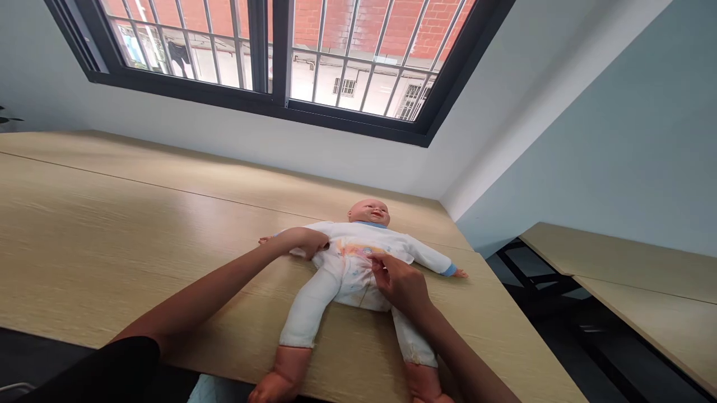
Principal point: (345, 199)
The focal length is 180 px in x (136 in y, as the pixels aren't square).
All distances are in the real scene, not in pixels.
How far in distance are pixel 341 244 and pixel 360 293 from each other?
12.0 centimetres

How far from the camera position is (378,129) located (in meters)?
0.734

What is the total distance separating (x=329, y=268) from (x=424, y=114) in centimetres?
75.0

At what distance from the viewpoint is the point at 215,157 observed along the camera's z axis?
80.2 cm

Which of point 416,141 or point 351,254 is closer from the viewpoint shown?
point 351,254

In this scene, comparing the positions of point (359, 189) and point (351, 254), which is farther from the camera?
point (359, 189)

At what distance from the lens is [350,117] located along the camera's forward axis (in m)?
0.728

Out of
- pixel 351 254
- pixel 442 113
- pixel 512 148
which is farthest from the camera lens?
pixel 442 113

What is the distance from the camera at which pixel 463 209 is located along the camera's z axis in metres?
0.692

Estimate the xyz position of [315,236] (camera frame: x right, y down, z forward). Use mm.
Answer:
(-56, 91, 343)

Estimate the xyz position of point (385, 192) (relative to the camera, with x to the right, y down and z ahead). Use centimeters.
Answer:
(17.6, -4.5, 81.0)

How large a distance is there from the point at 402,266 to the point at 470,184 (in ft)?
1.954

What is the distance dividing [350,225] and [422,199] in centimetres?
55.0

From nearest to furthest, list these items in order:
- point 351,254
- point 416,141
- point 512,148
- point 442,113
point 351,254, point 512,148, point 442,113, point 416,141

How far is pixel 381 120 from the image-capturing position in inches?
28.09

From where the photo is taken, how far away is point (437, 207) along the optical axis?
82.3cm

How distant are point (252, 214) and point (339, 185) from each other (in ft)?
1.122

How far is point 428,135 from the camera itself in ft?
2.335

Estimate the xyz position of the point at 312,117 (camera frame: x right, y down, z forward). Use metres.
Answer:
(-0.138, -0.460, 0.765)

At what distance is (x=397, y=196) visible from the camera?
0.815 m

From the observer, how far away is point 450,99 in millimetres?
615

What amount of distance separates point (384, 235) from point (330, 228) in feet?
0.436
